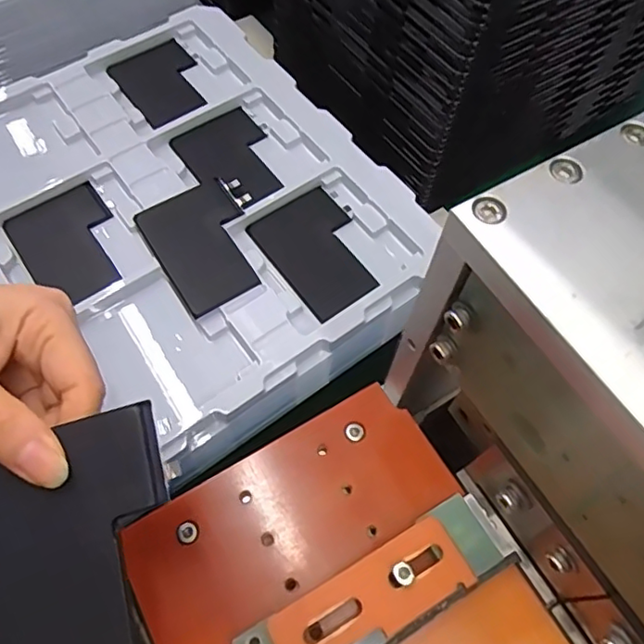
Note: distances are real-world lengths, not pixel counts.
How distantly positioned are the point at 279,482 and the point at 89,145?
299mm

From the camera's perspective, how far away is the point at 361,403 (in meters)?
0.281

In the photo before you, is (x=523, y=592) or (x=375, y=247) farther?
(x=375, y=247)

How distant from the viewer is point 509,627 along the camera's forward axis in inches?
9.50

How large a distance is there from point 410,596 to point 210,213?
10.55 inches

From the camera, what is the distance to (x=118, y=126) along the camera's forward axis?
0.425 meters

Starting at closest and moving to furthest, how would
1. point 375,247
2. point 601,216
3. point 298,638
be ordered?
point 601,216 → point 298,638 → point 375,247

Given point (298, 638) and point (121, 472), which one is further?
point (298, 638)

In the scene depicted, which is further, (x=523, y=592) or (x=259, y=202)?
(x=259, y=202)

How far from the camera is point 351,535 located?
10.10 inches

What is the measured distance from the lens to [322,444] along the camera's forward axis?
0.273 meters

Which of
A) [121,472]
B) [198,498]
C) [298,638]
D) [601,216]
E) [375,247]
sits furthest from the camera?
[375,247]

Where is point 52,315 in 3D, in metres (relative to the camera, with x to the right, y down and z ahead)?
(-0.105, -0.003, 0.227)

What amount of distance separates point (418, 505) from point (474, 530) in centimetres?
2.5

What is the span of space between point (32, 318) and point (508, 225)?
0.175 metres

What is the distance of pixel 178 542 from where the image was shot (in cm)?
25.4

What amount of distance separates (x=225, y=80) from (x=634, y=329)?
0.403 m

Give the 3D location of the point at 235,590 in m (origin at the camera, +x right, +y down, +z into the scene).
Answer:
(-0.035, 0.108, 0.244)

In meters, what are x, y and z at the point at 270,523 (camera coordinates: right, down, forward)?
(-0.023, 0.086, 0.257)

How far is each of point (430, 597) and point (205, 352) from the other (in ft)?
0.629

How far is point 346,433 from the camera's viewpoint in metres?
0.276

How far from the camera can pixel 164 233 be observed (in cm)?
39.4

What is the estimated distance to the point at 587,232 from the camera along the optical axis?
0.168 m
